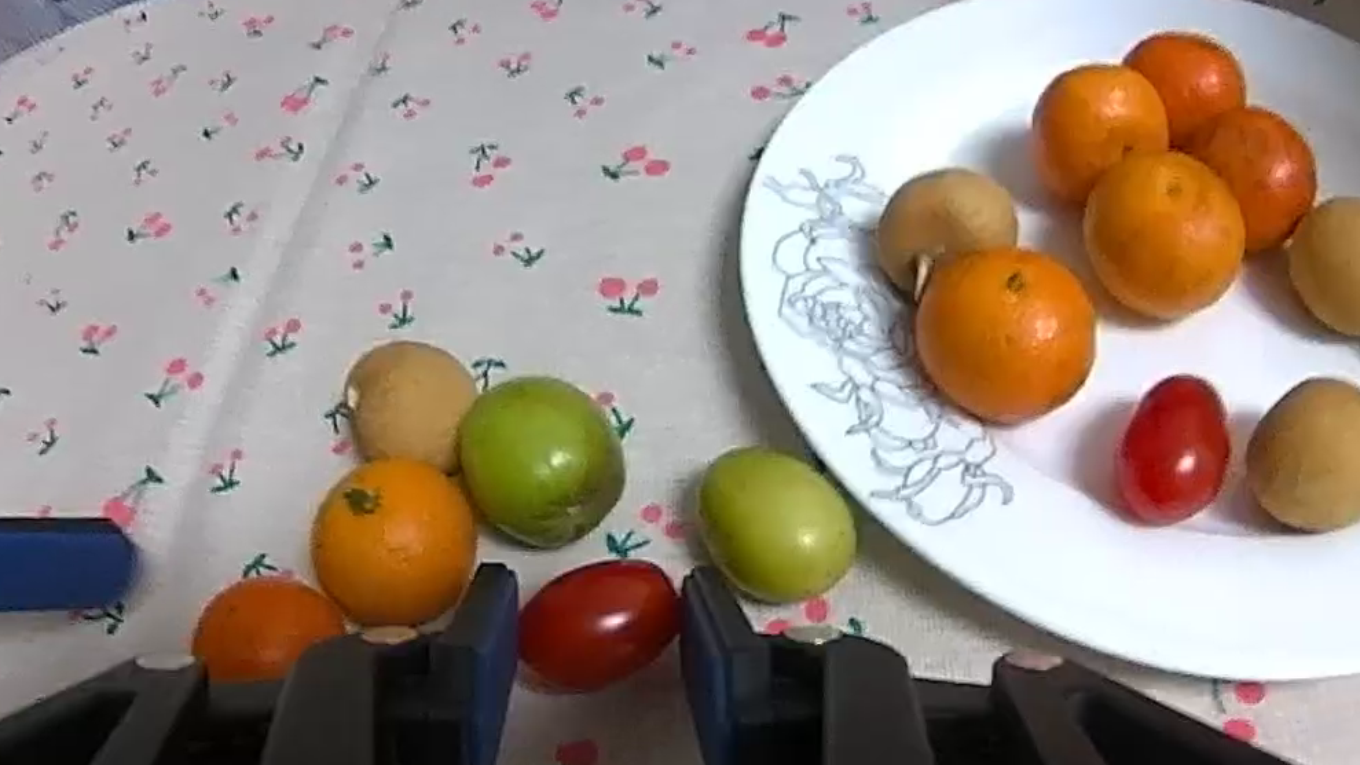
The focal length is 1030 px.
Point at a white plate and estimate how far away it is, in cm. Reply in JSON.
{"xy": [1221, 593], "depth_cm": 14.4}
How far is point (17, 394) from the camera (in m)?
0.262
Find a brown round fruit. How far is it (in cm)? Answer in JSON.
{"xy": [938, 215], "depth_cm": 19.3}
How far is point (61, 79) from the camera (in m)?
0.386
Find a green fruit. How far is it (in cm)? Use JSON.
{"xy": [541, 451], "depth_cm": 18.2}
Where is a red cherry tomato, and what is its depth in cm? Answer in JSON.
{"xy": [602, 618], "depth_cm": 14.2}
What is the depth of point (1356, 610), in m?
0.133
